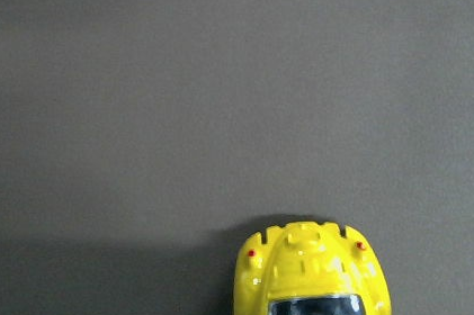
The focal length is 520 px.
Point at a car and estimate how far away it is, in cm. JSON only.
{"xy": [311, 296], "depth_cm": 14.3}
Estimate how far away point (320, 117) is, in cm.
17.5
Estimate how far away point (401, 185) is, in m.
0.173
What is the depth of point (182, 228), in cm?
17.6
